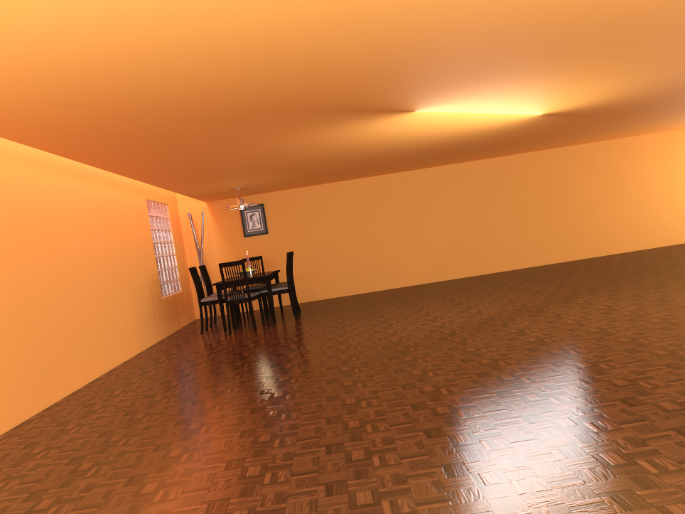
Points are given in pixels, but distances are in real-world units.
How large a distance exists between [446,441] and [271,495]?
2.41 feet

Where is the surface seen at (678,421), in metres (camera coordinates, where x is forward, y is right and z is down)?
(2.35, 1.25, 0.61)

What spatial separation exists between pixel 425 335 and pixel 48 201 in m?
3.18

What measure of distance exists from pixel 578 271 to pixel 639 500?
6.49 meters

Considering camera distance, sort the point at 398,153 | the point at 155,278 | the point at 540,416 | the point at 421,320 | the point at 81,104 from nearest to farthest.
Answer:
the point at 540,416, the point at 81,104, the point at 421,320, the point at 398,153, the point at 155,278

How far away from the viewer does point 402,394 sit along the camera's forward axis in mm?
3321

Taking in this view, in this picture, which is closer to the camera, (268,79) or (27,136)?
(268,79)

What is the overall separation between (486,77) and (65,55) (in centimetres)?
251

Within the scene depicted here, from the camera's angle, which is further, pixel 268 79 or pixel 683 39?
pixel 683 39

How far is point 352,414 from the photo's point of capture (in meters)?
3.09

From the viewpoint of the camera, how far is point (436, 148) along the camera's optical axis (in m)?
7.18

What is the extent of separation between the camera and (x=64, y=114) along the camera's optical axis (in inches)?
128

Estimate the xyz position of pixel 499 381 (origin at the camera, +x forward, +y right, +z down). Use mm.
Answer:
(3298, 818, 649)

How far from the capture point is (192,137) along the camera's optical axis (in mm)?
4363

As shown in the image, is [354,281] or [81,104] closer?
[81,104]

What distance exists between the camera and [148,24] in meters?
2.22

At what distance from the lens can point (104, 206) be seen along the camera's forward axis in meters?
6.25

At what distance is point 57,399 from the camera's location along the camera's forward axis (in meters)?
4.61

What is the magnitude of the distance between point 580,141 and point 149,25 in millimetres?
7921

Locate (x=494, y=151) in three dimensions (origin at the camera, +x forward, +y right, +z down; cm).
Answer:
(860, 206, -143)

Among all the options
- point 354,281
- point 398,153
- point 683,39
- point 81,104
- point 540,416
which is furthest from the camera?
point 354,281

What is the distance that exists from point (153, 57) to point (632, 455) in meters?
2.33

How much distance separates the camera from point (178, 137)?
14.1ft
